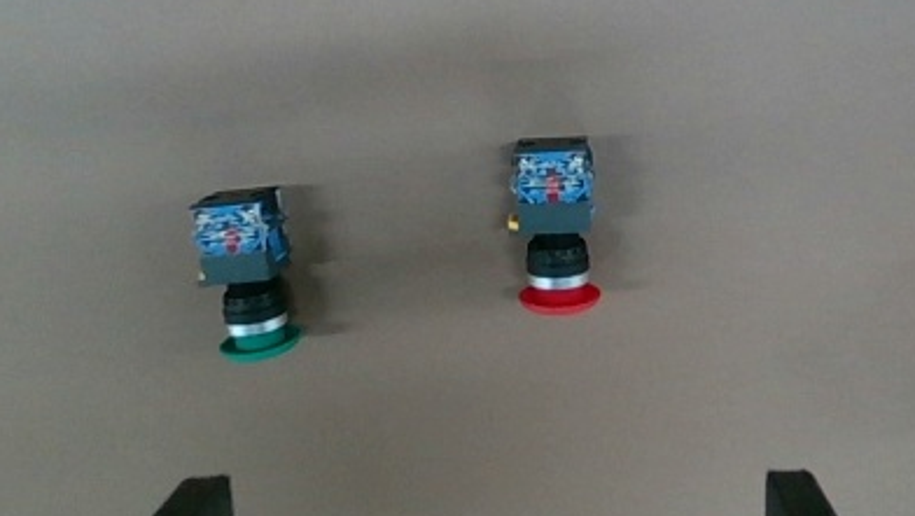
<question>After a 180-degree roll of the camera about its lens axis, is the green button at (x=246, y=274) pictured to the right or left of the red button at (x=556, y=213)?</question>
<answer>Right.</answer>
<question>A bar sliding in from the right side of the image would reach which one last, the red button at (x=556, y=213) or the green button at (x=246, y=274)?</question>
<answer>The green button.</answer>
